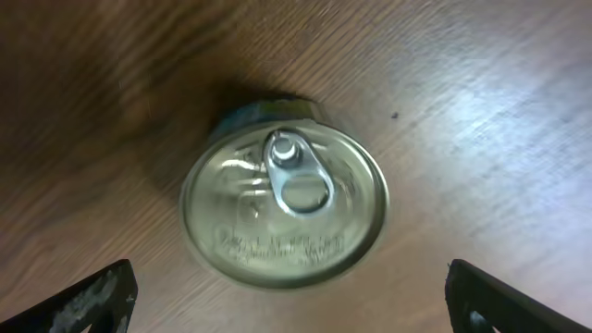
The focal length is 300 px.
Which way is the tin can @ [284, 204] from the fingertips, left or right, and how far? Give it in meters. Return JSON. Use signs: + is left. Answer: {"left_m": 0.003}
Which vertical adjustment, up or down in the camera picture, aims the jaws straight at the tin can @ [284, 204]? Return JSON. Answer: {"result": "up"}
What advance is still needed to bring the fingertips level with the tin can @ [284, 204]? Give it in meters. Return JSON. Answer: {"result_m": 0.021}
